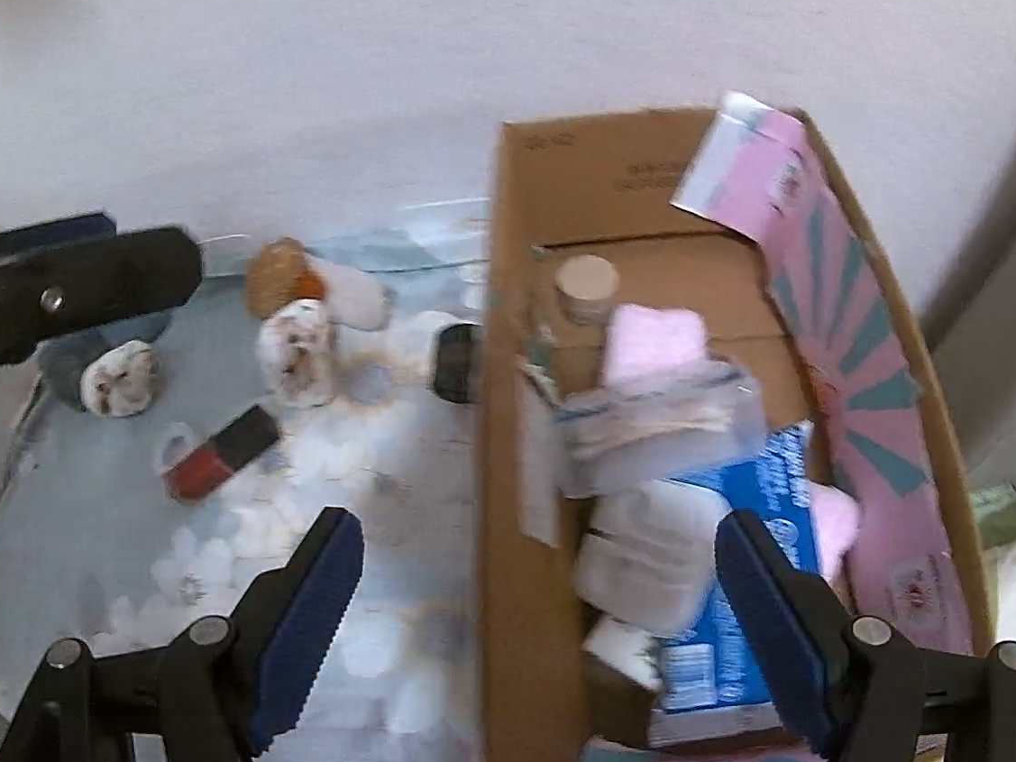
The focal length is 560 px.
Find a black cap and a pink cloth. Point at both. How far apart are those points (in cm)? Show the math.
Black cap: at (456, 362), depth ≈ 29.3 cm
Pink cloth: at (658, 342), depth ≈ 27.8 cm
Difference across the image ≈ 10.5 cm
Depth difference = 29.3 - 27.8 = 1.5 cm
Distance = sqrt(difference across the image^2 + depth difference^2) = sqrt(10.5^2 + 1.5^2) = 10.6 cm
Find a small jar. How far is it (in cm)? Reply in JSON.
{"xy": [586, 284], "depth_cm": 31.0}
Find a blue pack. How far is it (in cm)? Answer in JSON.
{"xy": [734, 662], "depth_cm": 17.9}
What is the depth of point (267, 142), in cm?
29.4
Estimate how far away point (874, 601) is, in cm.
19.2
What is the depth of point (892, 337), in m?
0.20
